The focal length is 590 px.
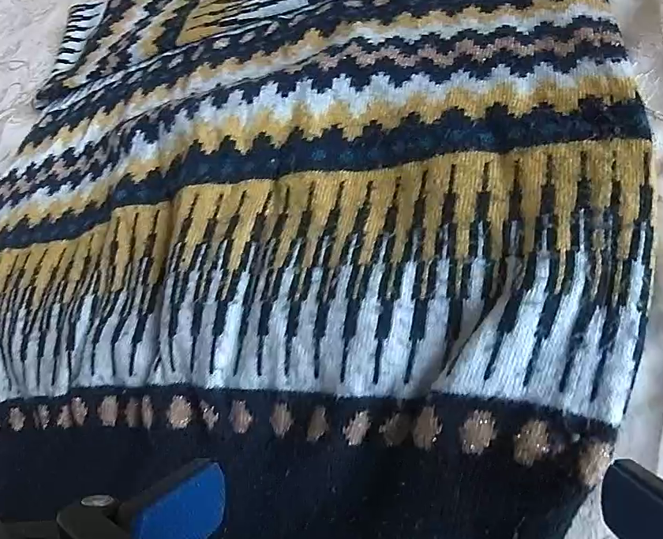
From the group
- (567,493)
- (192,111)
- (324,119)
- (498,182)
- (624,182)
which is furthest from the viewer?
(192,111)

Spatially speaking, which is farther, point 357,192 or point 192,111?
point 192,111

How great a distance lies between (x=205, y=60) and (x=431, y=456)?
260 mm

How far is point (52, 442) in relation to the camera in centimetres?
24.0

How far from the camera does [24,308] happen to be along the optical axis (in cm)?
26.6

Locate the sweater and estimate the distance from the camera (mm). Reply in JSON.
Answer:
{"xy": [566, 195], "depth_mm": 175}

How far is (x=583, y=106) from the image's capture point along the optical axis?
0.188 m

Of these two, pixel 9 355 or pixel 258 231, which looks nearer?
pixel 258 231

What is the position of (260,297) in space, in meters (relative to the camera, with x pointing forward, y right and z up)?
(0.210, -0.026, -0.010)

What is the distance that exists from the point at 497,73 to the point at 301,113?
0.082m

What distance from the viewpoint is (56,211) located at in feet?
1.011

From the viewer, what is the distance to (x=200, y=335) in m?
0.213

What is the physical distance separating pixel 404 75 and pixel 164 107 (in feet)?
0.424

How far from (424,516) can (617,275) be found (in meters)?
0.091

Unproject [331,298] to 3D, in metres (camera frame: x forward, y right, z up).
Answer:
(0.196, 0.000, -0.010)

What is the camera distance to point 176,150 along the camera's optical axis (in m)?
0.273

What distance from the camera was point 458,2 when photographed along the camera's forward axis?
0.266 meters

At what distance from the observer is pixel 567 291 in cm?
16.1
